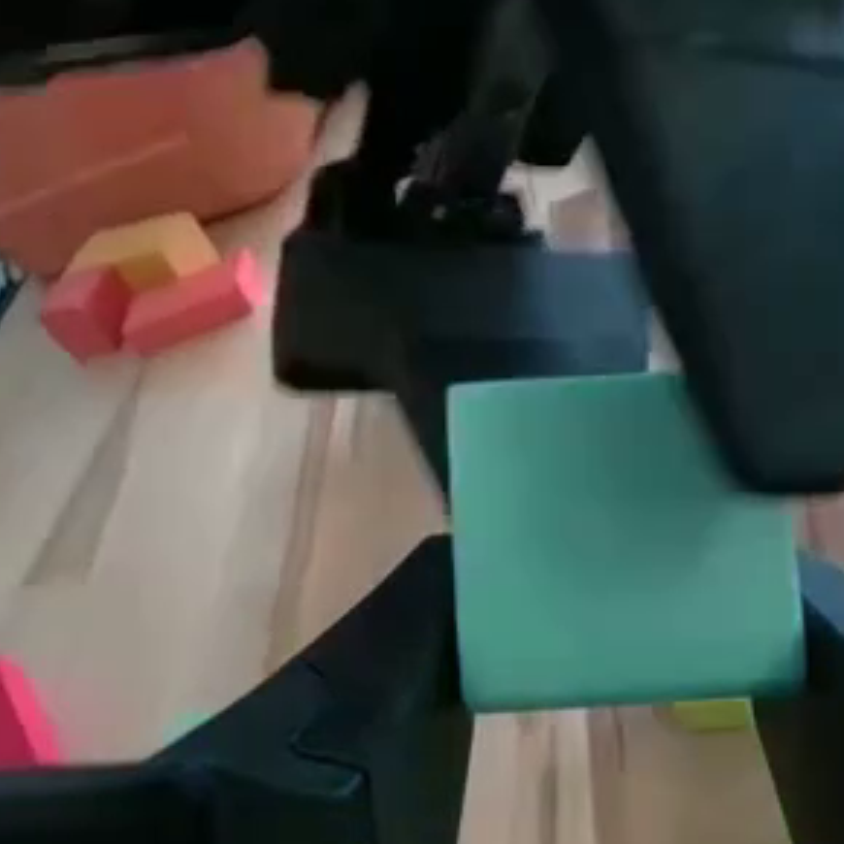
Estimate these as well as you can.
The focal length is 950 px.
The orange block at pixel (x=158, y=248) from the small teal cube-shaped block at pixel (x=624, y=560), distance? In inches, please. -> 15.9 in
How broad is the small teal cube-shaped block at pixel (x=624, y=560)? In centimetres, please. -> 3.0 cm
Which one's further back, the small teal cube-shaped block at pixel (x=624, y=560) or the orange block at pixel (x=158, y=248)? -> the orange block
